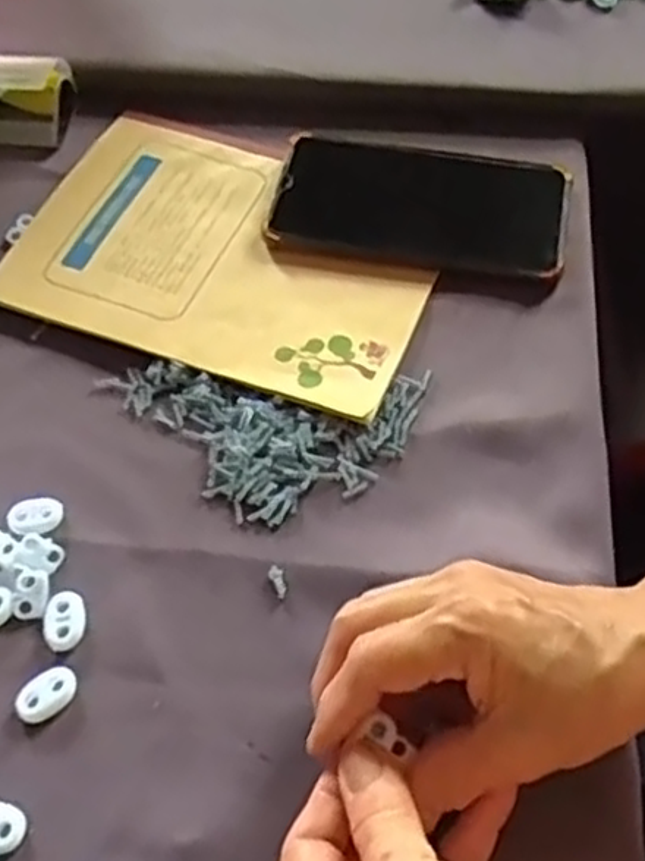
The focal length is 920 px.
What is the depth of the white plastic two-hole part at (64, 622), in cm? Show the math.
Edge pixels: (65, 590), (65, 653)
Actual size across the line of sight ≈ 2.5 cm
Apparent size = 653 - 590 = 63 px
Depth = focal length × actual size / apparent size = 920 × 2.5 / 63 = 36.5 cm
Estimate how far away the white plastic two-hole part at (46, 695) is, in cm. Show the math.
Edge pixels: (17, 717), (75, 674)
Actual size across the line of sight ≈ 2.7 cm
Apparent size = √((75 - 17)² + (717 - 674)²) = 72 px
Depth = focal length × actual size / apparent size = 920 × 2.7 / 72 = 34.5 cm
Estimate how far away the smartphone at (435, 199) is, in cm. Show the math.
Edge pixels: (275, 189), (565, 225)
Actual size across the line of sight ≈ 15.1 cm
Apparent size = √((565 - 275)² + (225 - 189)²) = 292 px
Depth = focal length × actual size / apparent size = 920 × 15.1 / 292 = 47.6 cm
